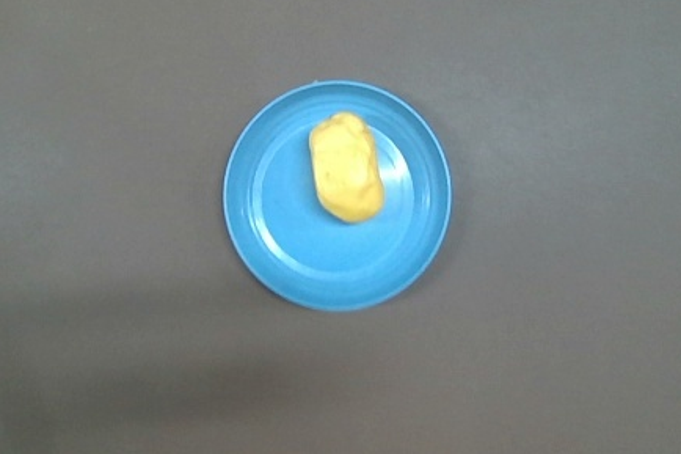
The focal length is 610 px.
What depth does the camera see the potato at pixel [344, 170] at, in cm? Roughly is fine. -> The potato at pixel [344, 170] sits about 51 cm away.
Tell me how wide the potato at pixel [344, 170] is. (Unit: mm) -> Around 57 mm, I'd say.
